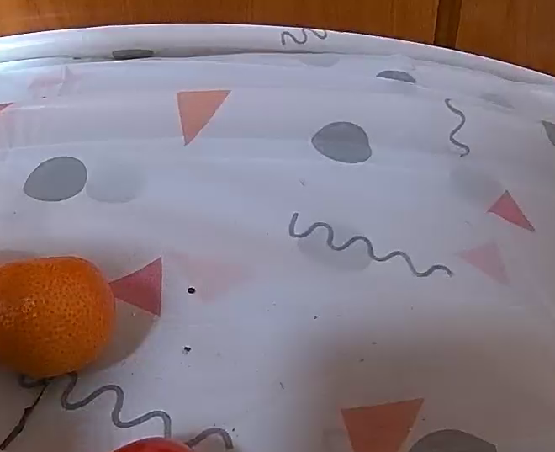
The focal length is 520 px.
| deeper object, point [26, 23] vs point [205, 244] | Point [26, 23] |
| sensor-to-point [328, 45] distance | 372 mm |
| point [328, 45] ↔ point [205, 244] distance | 235 mm |
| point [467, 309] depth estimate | 185 mm |
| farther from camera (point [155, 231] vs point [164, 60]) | Point [164, 60] |
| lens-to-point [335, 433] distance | 135 mm |
